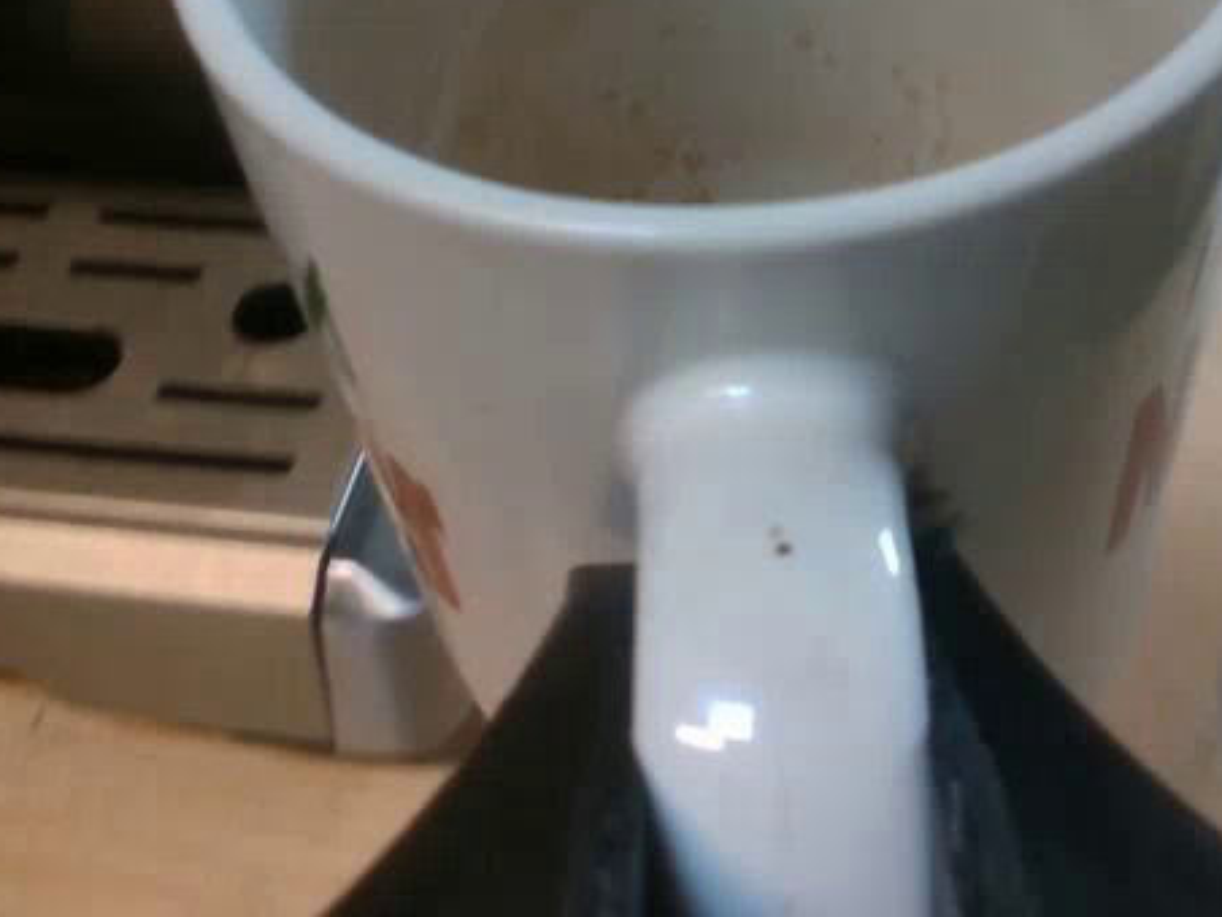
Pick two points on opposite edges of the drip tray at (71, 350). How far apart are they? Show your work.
True span ≈ 11.6 cm
Edges: (162, 190), (162, 720)
Apparent span = 720 - 190 = 530 px
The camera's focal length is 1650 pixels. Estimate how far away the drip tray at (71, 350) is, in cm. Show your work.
Depth = focal length · true span / apparent span = 1650 · 11.6 / 530 = 36.1 cm
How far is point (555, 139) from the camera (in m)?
0.174
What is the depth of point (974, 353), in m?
0.112
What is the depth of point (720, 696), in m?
0.089
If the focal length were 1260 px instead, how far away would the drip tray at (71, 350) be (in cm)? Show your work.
Depth = focal length · true span / apparent span = 1260 · 11.6 / 530 = 27.6 cm
